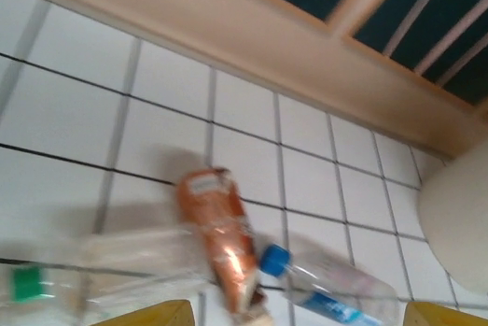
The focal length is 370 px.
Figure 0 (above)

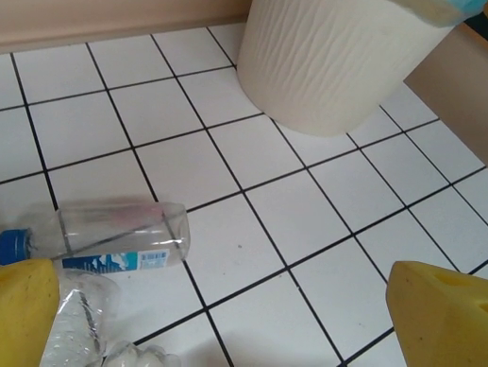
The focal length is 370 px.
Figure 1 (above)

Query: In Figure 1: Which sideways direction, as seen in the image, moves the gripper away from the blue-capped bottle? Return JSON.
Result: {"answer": "right"}
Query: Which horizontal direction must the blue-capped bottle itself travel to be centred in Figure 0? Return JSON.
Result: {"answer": "left"}
